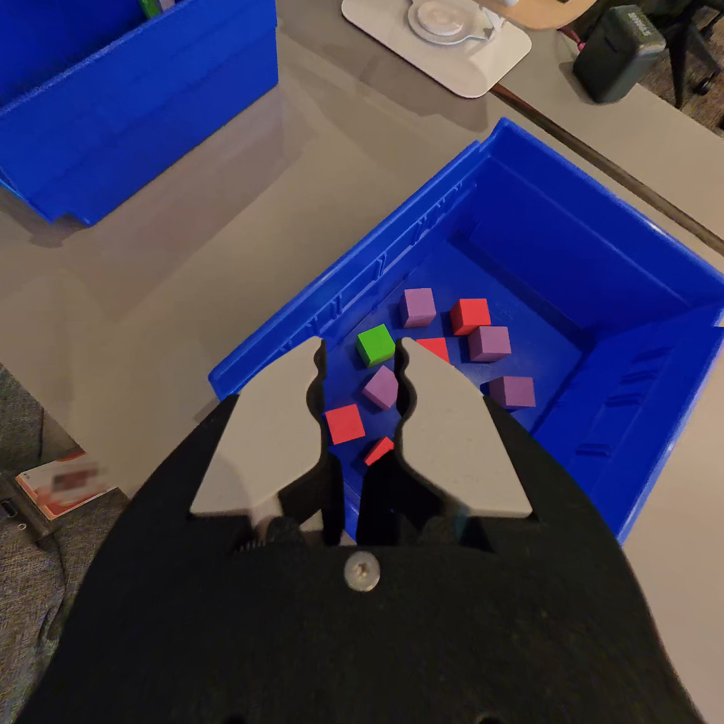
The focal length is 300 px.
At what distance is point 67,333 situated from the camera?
0.256 meters

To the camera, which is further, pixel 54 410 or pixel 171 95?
pixel 171 95

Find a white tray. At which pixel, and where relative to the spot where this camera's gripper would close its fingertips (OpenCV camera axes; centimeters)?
(442,51), offset (10.4, -39.1, 24.6)

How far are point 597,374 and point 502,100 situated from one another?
14.34 inches

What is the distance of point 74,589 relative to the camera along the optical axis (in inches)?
11.51

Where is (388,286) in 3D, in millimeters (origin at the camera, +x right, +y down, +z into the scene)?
(24, -68, 275)

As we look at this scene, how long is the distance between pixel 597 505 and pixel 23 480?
1.534 ft

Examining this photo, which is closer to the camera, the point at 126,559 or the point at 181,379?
the point at 126,559

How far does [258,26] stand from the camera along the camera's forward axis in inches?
11.33

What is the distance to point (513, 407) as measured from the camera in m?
0.255

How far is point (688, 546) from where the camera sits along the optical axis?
25.7 centimetres

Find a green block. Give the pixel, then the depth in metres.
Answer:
(375, 344), 0.250 metres

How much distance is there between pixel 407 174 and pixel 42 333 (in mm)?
377

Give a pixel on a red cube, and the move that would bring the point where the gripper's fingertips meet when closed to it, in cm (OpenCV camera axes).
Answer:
(344, 424), offset (-1.3, 5.5, 8.7)

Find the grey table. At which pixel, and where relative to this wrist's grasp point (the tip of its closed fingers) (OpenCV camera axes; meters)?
(176, 274), offset (-0.170, -0.072, 0.135)

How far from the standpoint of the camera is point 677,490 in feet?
0.883

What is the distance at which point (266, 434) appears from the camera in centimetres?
8.0

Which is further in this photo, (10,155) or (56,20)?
(56,20)

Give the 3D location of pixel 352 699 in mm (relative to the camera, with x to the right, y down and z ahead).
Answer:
(-1, 42, 38)

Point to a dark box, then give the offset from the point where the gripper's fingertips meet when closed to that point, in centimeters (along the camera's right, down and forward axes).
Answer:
[615, 54], offset (30.2, -35.8, 21.7)

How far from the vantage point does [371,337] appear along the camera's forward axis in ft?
0.826

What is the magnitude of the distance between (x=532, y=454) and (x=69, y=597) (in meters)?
0.434

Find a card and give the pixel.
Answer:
[62, 488]
